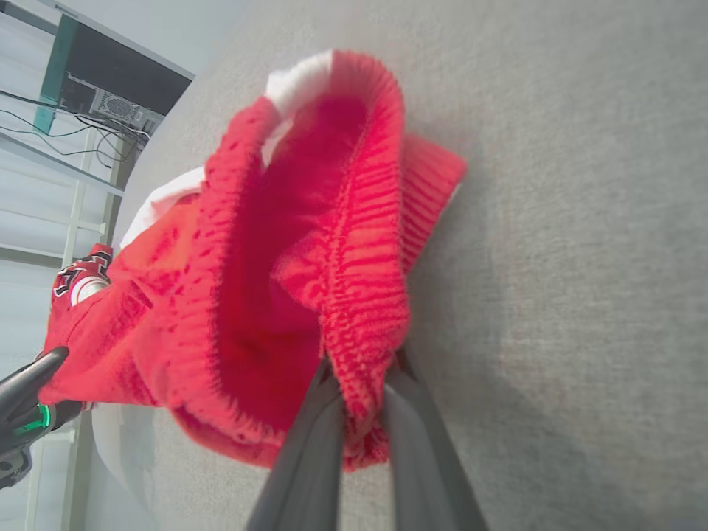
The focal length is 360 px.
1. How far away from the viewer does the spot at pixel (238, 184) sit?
9.7 cm
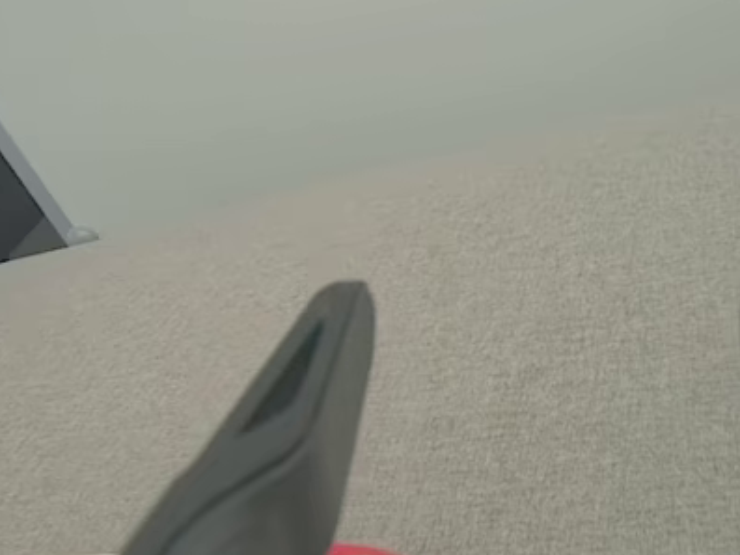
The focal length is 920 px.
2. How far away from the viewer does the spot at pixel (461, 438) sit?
29.4 cm
